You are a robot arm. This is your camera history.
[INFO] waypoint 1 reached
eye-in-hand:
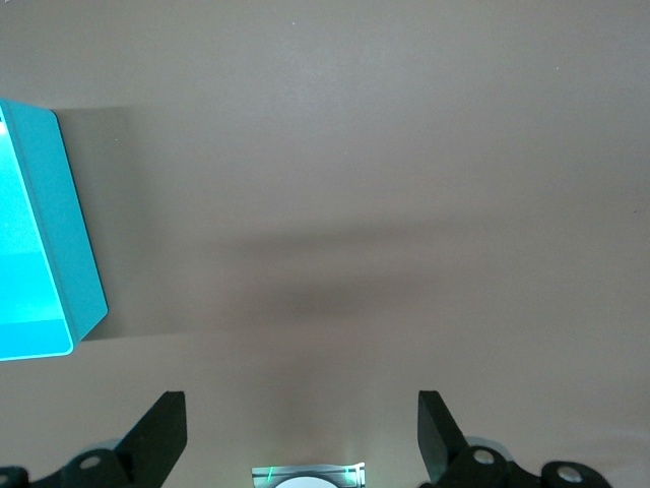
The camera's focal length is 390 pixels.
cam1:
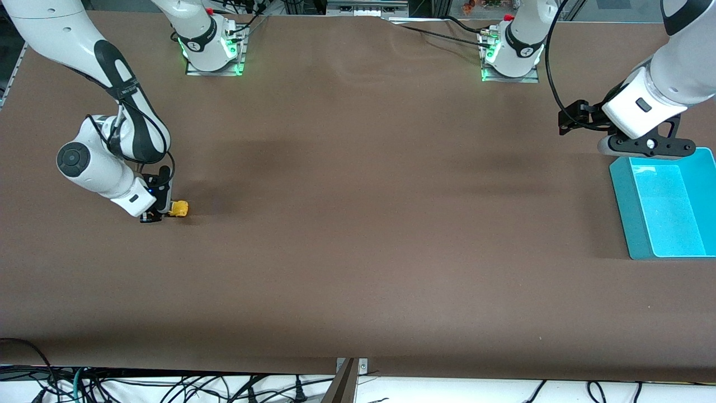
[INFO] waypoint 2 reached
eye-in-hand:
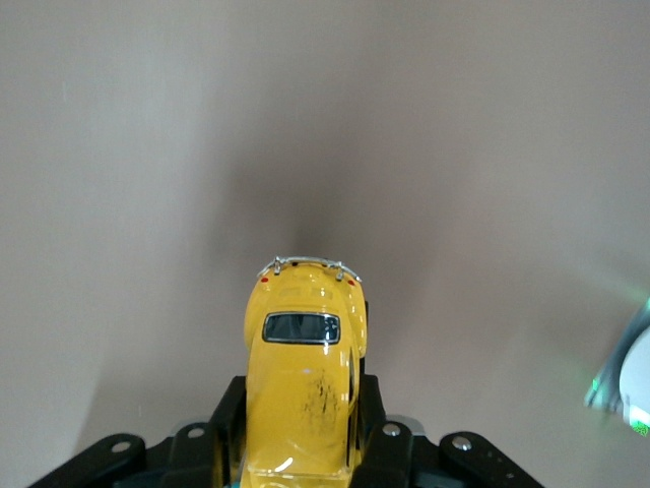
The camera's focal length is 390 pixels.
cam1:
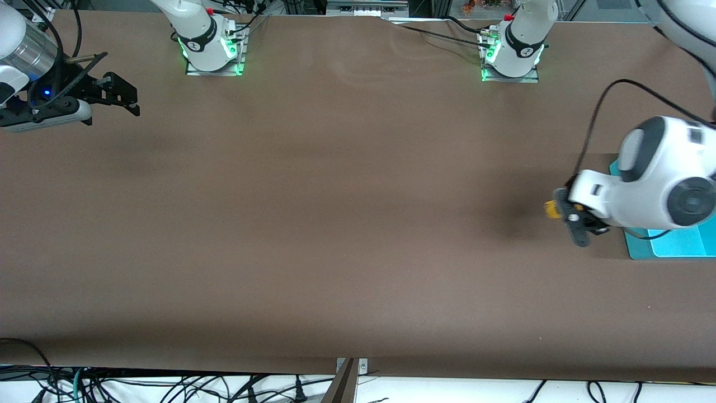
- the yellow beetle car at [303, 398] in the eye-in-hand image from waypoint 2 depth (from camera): 5 in
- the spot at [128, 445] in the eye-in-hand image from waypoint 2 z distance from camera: 4 in
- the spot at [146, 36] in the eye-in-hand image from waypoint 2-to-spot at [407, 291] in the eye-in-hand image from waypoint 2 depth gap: 5 in
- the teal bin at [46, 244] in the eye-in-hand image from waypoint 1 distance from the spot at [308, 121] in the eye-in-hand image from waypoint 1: 14 in
